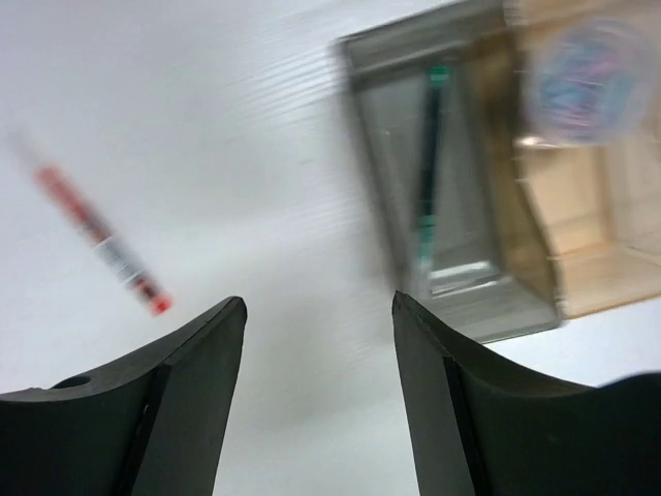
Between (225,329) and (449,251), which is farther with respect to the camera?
(449,251)

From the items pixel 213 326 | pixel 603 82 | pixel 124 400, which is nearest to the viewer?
pixel 124 400

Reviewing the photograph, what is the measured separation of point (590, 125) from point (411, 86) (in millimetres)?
98

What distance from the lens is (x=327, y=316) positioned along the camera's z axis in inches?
10.77

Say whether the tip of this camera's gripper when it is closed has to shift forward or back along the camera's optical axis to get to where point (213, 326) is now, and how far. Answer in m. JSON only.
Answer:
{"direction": "back", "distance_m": 0.036}

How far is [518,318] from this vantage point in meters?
0.276

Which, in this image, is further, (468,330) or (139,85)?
(468,330)

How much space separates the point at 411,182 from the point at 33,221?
240 millimetres

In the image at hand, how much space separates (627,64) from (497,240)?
11.3cm

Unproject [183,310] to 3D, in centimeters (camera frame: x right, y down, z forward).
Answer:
(-9.9, 4.0, 27.1)

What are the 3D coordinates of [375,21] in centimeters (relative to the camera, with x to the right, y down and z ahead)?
(2.5, -13.3, 23.5)

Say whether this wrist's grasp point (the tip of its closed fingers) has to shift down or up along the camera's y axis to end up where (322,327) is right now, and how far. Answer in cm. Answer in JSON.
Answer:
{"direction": "down", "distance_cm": 3.2}

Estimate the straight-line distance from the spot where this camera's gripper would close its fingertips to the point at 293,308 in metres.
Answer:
0.126

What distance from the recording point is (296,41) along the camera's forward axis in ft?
0.776

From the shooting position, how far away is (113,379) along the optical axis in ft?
0.248

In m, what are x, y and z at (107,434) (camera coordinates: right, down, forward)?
(-0.034, 0.028, 0.061)

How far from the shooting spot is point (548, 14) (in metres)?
0.231

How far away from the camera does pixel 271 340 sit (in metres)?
0.277

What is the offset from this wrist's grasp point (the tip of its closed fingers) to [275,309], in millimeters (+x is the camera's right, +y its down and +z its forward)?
(-33, 20, 123)

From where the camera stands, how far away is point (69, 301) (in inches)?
10.55

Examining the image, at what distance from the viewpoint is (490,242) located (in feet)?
0.863

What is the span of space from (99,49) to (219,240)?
0.428ft

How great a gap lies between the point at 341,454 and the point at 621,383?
295 millimetres

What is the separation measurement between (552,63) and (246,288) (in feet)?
0.693

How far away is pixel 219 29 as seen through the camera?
23.4 centimetres

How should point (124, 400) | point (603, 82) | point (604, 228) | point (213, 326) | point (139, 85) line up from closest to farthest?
point (124, 400)
point (213, 326)
point (603, 82)
point (139, 85)
point (604, 228)
